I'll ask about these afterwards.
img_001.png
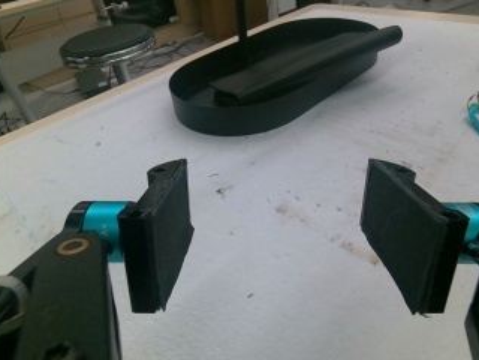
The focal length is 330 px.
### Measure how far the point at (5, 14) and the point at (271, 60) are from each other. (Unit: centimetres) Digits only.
105.2

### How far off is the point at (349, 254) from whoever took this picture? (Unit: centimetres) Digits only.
19.0

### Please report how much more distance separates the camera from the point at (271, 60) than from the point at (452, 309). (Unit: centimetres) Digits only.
27.9

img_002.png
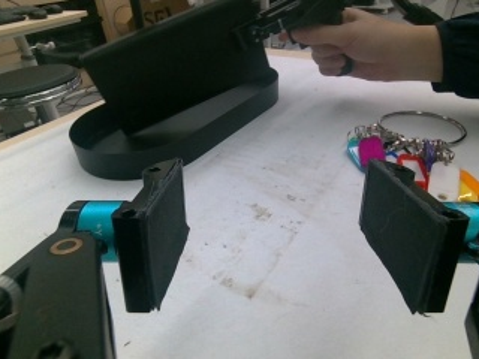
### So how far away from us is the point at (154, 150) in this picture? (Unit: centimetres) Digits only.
29.8

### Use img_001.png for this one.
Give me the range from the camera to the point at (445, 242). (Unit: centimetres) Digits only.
7.1

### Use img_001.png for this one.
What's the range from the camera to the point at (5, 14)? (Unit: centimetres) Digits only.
103.5

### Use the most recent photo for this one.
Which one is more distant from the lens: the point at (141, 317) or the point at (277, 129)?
point at (277, 129)

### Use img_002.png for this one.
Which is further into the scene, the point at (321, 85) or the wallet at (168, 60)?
point at (321, 85)

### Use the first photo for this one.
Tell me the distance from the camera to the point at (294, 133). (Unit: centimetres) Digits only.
30.0

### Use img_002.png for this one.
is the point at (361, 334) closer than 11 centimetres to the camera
nope

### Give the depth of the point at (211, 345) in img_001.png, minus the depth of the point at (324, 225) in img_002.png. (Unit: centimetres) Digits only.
-8.5

